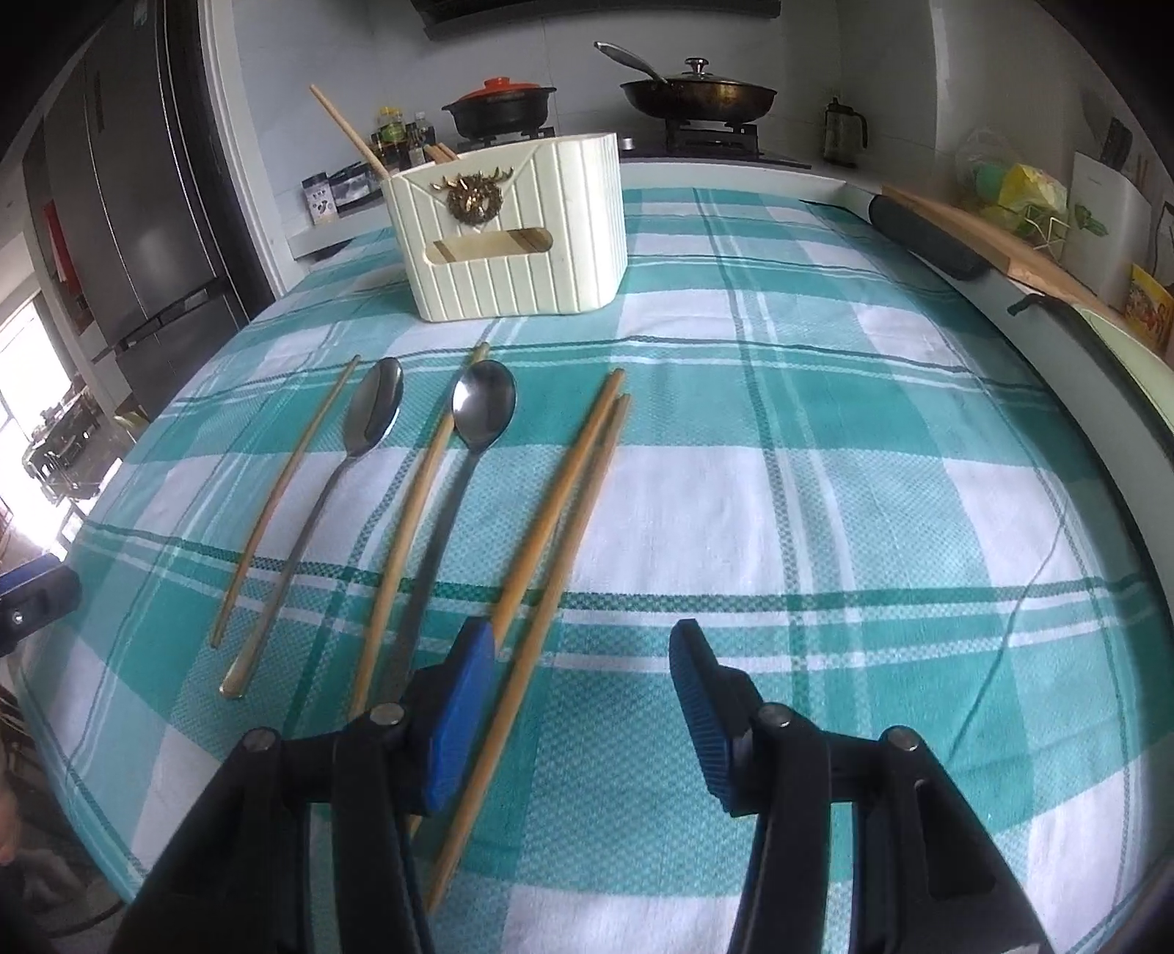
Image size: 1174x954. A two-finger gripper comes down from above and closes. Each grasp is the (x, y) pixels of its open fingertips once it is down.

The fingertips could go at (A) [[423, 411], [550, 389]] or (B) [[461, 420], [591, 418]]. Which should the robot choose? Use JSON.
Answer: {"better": "A", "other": "finger_hits_object"}

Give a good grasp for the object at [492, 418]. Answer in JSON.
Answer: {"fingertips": [[437, 402], [539, 417]]}

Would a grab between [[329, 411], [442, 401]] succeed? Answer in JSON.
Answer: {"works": true}

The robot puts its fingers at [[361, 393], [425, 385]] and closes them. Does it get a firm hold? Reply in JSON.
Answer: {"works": true}

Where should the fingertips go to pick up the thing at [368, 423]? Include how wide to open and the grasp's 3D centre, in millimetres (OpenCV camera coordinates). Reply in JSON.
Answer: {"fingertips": [[340, 415], [418, 408]], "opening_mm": 58, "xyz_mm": [-116, -55, 236]}

